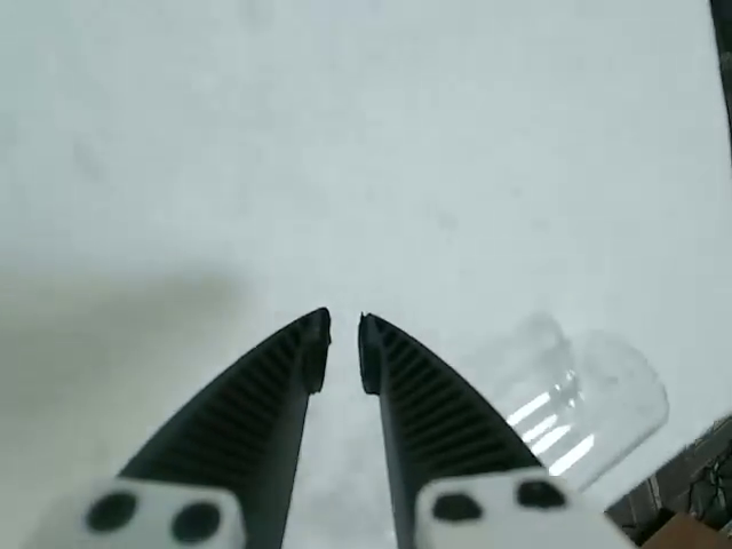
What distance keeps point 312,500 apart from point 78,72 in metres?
0.17

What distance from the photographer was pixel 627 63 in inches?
9.60

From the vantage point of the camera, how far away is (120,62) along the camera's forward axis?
6.26 inches

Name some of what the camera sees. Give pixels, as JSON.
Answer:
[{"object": "bare bottle", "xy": [583, 400]}]

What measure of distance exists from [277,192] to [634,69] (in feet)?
0.60

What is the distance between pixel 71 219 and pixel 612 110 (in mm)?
227

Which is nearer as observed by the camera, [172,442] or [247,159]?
[172,442]

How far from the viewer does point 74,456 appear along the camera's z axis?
16.2 centimetres

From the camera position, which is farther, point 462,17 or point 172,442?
point 462,17

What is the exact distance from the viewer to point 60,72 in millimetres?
152

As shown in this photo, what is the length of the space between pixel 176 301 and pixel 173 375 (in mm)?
25

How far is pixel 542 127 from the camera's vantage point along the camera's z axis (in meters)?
0.23

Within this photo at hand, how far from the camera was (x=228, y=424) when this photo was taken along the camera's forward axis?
0.313 ft

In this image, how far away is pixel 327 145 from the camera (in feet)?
0.62

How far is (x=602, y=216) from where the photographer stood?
248 millimetres

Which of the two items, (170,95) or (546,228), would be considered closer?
(170,95)

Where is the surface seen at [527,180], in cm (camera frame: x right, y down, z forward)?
(6.6, -4.2, 22.9)

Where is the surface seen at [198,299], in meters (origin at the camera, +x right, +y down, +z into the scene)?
(-0.060, 0.008, 0.174)
